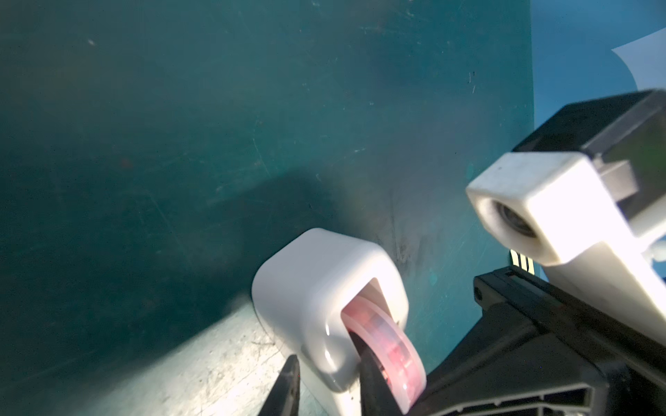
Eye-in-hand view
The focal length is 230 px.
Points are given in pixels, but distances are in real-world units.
point <403, 304> ↔ point <211, 401> distance: 4 inches
camera depth of point <538, 53>: 13 inches
measured depth of point <543, 87>: 13 inches
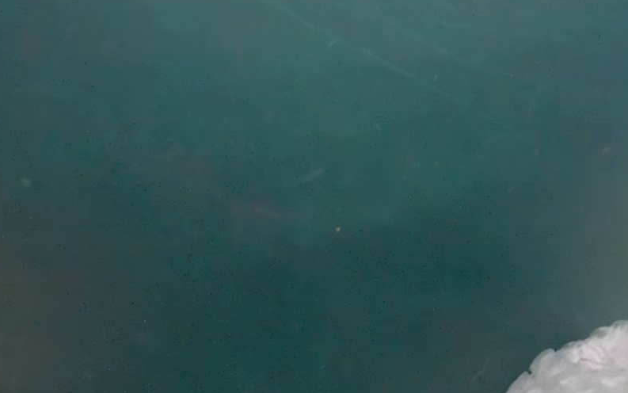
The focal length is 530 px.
point <355, 115> ↔ point <260, 41> distance: 1 inch
camera depth of point <210, 372>: 5 inches
measured depth of point <428, 70>: 6 inches
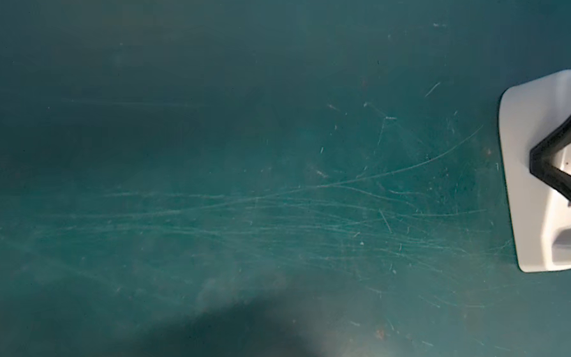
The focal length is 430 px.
point <2, 101> ↔ point <417, 298> distance: 9 inches
camera depth of point <410, 145>: 10 inches
measured depth of point <527, 47>: 11 inches
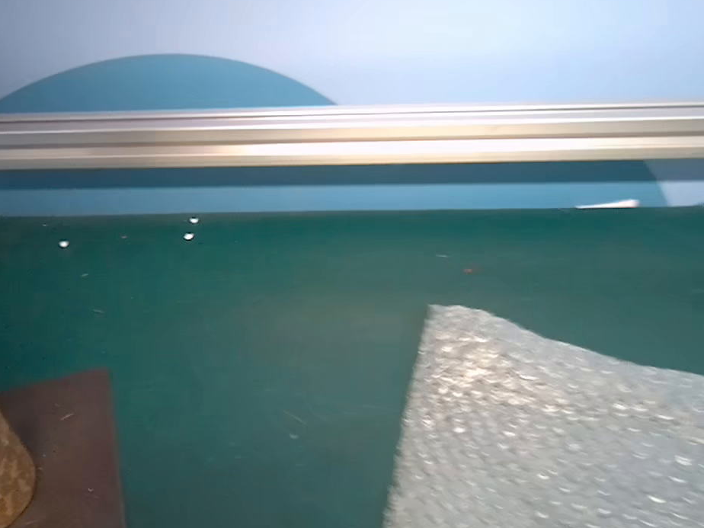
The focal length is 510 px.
point <614, 139> ↔ point <589, 336> distance: 6 inches
camera depth of point <614, 139>: 17 inches
measured depth of point <291, 36>: 16 inches
